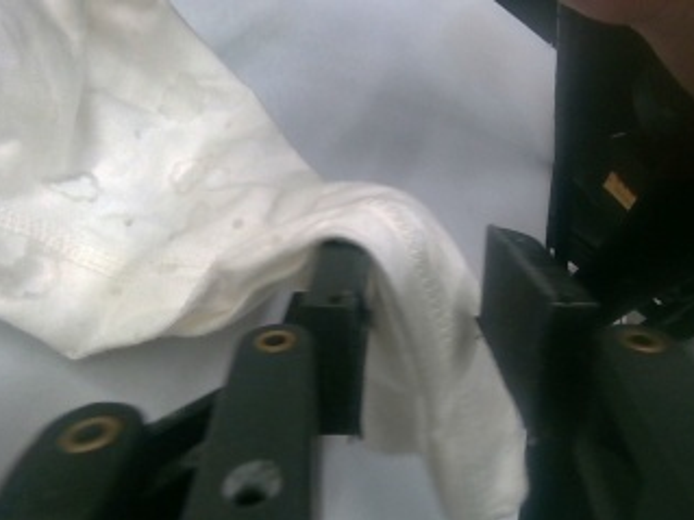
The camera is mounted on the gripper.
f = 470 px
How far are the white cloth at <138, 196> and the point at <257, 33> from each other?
11.8 cm
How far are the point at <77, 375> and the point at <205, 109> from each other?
9.5 cm
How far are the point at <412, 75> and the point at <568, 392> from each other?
22.7 cm
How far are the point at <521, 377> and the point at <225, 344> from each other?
9.1 cm
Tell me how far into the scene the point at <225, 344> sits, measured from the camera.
14.5 cm
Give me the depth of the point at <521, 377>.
8.5 cm
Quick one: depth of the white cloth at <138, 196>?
15.0 cm
